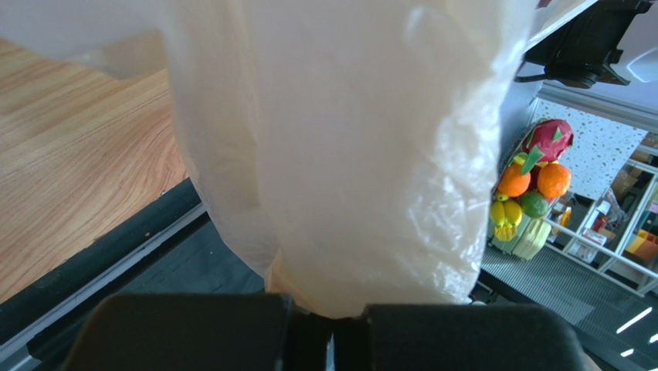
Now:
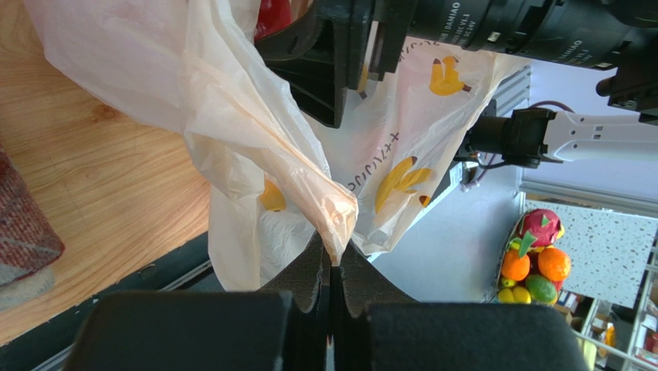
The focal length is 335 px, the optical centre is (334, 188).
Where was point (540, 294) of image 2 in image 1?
[533, 210]
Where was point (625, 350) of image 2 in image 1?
[575, 230]
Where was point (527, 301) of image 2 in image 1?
[518, 218]
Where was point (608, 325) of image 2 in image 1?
[567, 208]
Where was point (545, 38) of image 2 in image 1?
moved
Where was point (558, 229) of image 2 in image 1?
[569, 144]
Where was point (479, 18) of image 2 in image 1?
moved
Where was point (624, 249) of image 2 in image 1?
[609, 147]
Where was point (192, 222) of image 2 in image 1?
[99, 213]
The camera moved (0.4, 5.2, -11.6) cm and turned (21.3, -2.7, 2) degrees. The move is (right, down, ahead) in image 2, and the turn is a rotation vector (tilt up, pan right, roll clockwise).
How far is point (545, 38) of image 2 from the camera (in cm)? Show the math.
Match in image 1: it moved, so can't triangulate
Estimated depth ≈ 15.1 cm
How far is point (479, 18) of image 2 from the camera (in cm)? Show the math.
Match in image 1: it moved, so can't triangulate
Estimated depth ≈ 15.0 cm
